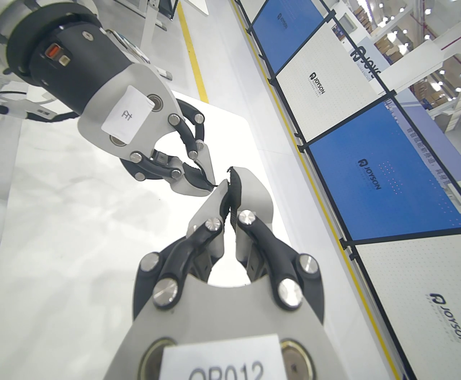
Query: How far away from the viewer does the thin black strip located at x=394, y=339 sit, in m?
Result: 1.399
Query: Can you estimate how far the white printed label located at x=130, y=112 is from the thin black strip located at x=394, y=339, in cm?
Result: 242.1
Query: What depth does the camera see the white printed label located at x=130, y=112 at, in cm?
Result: 12.1
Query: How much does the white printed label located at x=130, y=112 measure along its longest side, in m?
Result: 0.040
